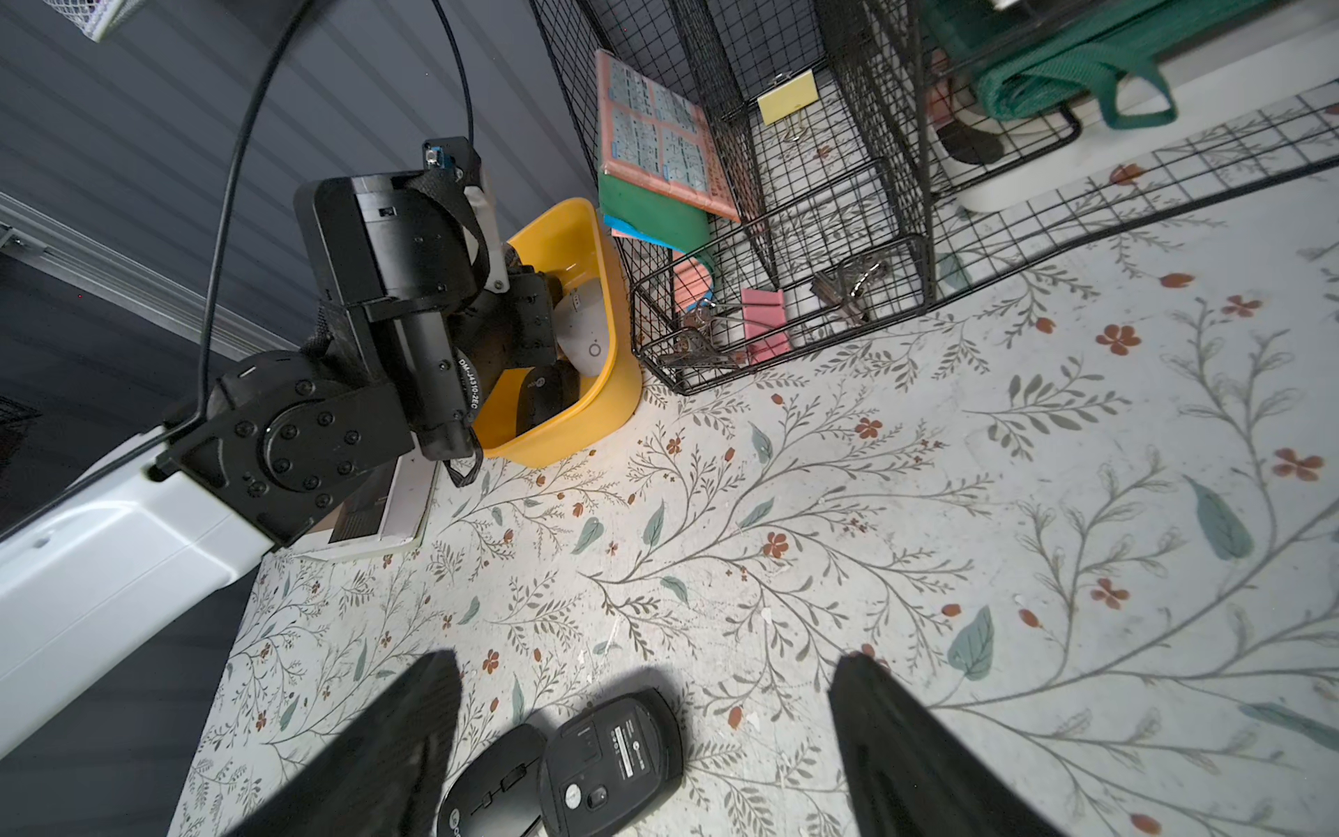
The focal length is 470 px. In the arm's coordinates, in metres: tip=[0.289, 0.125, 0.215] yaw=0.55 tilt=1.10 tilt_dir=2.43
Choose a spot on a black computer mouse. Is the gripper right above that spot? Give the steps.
Black computer mouse: at (490, 806)
Where the gripper would land: (854, 705)
Offset right in the picture ≈ -0.226 m
Offset up in the picture ≈ -0.053 m
Picture right, in the arm's axes = (cos(yaw), sin(yaw)) = (cos(0.55), sin(0.55)) = (0.853, 0.523)
Picture up, in the arm's axes = (-sin(yaw), cos(yaw)) = (-0.523, 0.853)
Move = offset right × picture right + offset up × picture up = -0.226 × (0.853, 0.523) + (-0.053) × (-0.523, 0.853) = (-0.165, -0.163) m
New position = tip + move = (0.289, 0.125) + (-0.165, -0.163) = (0.124, -0.038) m
Distance to move = √((-0.165)² + (-0.163)²) = 0.232 m
Lined up (within 0.02 m)? 0.232 ≥ 0.02, so no
